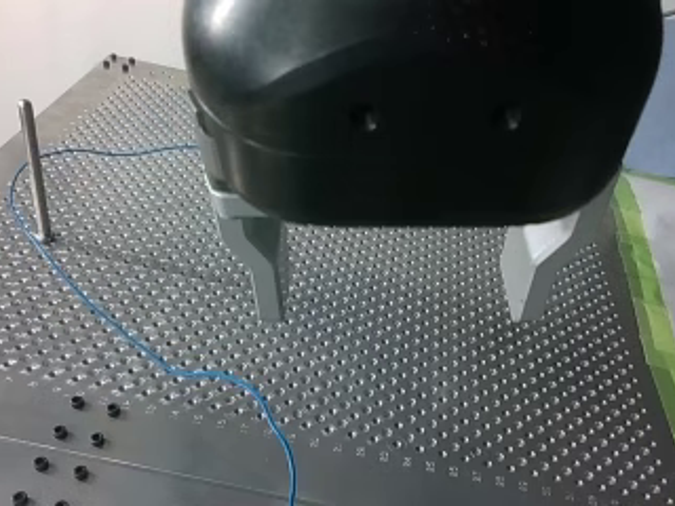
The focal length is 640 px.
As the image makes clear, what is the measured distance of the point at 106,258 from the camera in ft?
2.227

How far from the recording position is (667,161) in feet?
3.561

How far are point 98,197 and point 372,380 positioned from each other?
39.6 centimetres

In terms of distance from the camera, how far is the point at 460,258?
2.549 ft

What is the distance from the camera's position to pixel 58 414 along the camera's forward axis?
1.706ft

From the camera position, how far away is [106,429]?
0.516 m

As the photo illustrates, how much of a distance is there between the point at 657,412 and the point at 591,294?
173 mm

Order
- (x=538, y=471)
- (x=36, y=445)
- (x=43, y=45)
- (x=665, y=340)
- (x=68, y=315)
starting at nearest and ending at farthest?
(x=36, y=445), (x=538, y=471), (x=68, y=315), (x=665, y=340), (x=43, y=45)

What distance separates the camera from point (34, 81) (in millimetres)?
1636

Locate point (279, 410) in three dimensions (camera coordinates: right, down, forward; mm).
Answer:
(-51, 138, 559)

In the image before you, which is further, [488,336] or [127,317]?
[488,336]

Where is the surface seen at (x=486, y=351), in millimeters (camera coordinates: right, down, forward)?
(153, 101, 656)

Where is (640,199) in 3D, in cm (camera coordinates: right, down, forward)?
(46.3, -8.2, 97.7)

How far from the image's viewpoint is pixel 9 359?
556 mm

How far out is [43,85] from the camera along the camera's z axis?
1641mm

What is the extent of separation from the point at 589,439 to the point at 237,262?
398 mm

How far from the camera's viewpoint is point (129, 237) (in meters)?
0.712

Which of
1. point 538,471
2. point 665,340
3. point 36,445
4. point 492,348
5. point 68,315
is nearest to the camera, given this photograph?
point 36,445

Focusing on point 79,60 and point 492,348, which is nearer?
point 492,348

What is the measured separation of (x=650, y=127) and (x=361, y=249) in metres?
0.689

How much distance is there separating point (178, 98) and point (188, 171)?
0.696 feet

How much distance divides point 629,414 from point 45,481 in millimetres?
520

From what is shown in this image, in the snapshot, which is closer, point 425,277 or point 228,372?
point 228,372
